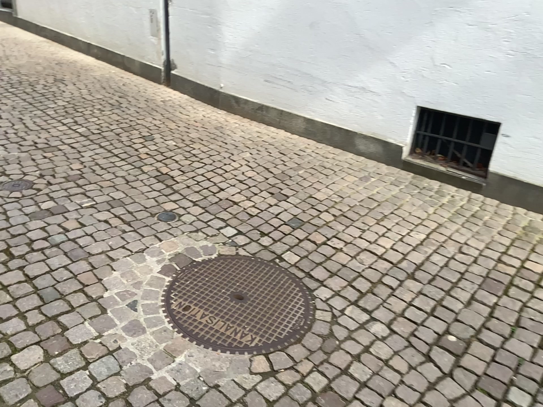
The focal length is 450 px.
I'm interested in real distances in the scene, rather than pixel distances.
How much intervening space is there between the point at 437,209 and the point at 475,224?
259mm

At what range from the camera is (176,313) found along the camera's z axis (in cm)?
205

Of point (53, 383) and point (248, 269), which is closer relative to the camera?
point (53, 383)

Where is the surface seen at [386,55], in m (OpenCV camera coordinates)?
(0.90, -1.13, 3.43)

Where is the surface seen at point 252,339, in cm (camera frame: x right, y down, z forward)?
(-6, 59, 197)

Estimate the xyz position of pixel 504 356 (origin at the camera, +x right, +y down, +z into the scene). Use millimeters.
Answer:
(1043, 668, 1980)

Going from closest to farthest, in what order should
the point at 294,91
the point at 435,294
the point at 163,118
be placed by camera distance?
the point at 435,294 → the point at 294,91 → the point at 163,118

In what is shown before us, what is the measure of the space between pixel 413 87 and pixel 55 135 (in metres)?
2.92

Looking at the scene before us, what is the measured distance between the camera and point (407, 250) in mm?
2658

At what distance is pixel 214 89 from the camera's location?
4.74m

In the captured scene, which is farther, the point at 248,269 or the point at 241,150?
the point at 241,150

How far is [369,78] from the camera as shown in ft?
11.7

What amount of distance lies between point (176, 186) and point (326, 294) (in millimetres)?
1415

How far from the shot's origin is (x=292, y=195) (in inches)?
125

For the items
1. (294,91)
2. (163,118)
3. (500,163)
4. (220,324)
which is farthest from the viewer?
(163,118)

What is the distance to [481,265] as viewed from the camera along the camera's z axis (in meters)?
2.54

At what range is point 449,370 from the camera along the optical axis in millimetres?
1900

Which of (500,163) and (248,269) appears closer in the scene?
(248,269)

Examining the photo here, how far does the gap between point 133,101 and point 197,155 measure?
5.17 feet

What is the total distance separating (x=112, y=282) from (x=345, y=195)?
171 centimetres

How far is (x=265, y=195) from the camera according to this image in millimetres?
3162

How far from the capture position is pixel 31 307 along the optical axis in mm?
1949

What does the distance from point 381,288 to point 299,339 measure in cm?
60
